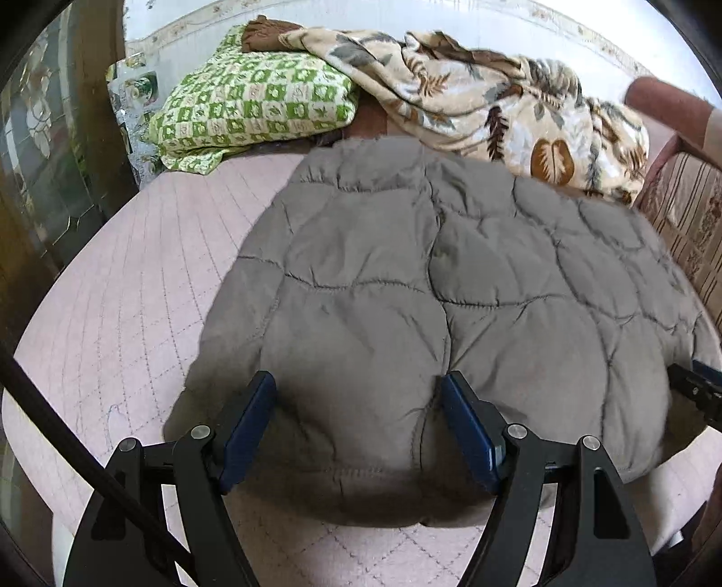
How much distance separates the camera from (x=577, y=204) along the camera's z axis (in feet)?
0.742

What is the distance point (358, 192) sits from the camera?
0.202m

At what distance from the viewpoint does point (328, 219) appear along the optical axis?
18.2 cm

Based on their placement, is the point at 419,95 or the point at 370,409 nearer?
the point at 370,409

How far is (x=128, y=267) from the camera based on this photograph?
29.8cm

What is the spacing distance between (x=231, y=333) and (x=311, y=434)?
65 mm

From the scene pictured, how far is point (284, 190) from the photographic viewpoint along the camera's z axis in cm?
22.0

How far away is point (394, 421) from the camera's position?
3.98 inches

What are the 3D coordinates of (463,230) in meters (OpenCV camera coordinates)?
(0.066, -0.045, 0.165)

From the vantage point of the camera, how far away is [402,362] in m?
0.116

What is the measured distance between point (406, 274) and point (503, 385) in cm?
7.6

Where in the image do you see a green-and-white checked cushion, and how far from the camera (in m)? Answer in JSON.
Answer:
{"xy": [252, 108], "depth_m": 0.418}

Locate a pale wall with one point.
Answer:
(496, 17)

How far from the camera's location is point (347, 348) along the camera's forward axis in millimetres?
122

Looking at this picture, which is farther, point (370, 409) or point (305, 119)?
point (305, 119)

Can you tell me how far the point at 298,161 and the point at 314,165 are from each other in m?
0.332

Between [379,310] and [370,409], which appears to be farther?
[379,310]

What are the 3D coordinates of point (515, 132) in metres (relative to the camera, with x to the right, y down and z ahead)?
(0.336, -0.364, 0.448)

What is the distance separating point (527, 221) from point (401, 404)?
6.72 inches
